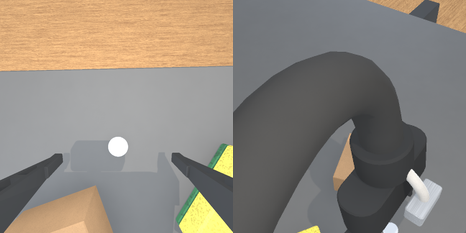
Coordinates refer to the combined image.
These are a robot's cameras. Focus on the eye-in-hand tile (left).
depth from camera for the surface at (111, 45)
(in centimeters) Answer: 100.6
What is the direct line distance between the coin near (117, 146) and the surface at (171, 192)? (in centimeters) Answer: 8.9
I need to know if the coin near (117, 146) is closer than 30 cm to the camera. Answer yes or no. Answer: yes
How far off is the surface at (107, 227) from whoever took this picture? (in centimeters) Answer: 11.8
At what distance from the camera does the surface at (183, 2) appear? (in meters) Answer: 0.990
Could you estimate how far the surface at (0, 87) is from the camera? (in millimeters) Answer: 131
